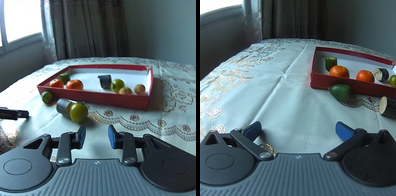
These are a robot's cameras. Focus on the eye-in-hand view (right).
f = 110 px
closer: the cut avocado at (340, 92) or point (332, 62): The cut avocado at (340, 92)
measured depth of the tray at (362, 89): 19.5 cm
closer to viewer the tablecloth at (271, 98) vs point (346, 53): The tablecloth at (271, 98)
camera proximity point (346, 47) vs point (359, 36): Point (346, 47)
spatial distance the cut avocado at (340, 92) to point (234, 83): 23.6 cm
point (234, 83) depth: 24.1 cm
